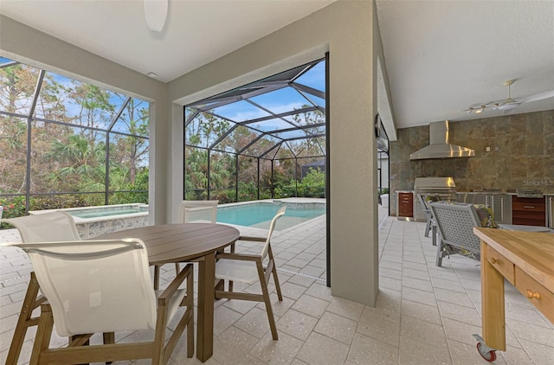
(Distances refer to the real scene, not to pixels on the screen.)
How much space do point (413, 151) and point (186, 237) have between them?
6774 millimetres

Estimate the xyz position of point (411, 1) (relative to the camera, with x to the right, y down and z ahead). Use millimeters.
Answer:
(1263, -1701, 1899)

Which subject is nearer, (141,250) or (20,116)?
(141,250)

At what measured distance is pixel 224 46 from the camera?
255 centimetres

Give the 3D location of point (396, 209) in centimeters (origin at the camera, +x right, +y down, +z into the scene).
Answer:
(360, 82, 612)

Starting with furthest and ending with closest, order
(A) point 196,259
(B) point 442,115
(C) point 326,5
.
(B) point 442,115 > (C) point 326,5 > (A) point 196,259

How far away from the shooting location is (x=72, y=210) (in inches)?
207

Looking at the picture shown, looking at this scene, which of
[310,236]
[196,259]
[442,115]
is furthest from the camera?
[442,115]

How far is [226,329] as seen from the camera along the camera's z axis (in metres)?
1.45

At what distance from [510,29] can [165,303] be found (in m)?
4.02

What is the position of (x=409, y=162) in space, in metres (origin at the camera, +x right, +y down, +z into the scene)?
(4.00, -0.61, 6.10)

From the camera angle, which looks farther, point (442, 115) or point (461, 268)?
point (442, 115)

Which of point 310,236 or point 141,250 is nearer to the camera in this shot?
point 141,250

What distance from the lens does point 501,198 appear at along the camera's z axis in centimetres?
474

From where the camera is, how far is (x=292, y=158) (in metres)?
10.5

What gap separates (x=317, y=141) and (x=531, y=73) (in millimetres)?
6192

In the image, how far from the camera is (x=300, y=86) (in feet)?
12.1

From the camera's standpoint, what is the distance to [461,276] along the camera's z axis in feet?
7.45

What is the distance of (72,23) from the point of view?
2.17 metres

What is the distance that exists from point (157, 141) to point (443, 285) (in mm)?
4236

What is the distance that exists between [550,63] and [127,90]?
241 inches

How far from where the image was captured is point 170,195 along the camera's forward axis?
3412mm

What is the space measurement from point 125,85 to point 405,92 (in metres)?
4.90
